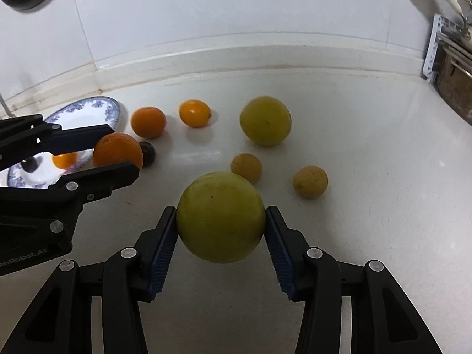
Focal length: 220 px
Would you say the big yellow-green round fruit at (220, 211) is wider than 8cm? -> No
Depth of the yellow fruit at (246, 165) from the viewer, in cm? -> 17.5cm
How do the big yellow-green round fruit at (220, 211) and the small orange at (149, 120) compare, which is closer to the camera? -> The big yellow-green round fruit
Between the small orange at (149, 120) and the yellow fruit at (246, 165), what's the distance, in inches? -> 4.6in
